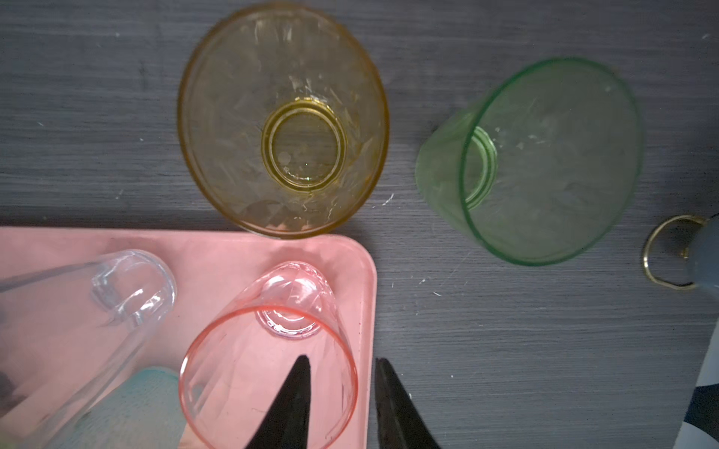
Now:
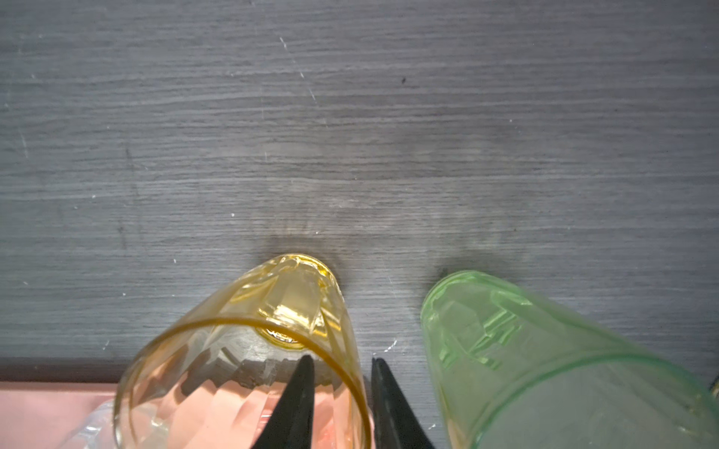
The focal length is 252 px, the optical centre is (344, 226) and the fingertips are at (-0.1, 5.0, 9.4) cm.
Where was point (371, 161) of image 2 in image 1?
[375, 16]
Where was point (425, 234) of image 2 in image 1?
[420, 90]
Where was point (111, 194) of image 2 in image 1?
[135, 34]
